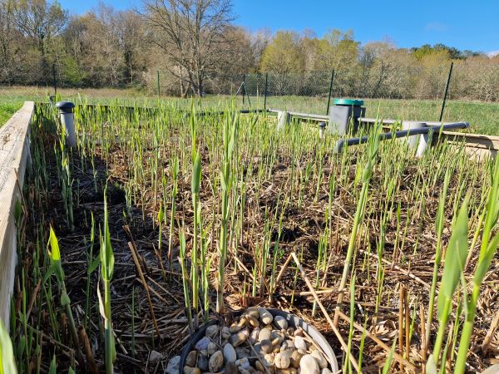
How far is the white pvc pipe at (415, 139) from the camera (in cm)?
301.4
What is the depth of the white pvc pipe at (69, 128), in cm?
273.5
